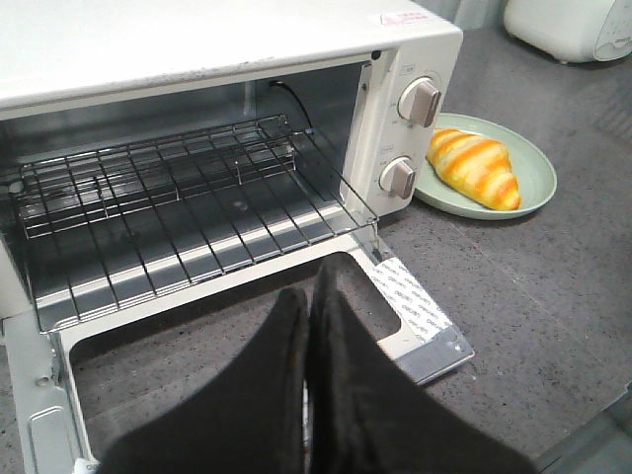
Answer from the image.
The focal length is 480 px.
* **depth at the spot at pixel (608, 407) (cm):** 37.3
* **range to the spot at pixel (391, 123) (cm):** 38.8
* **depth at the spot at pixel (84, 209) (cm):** 42.8
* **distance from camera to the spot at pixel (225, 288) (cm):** 37.4
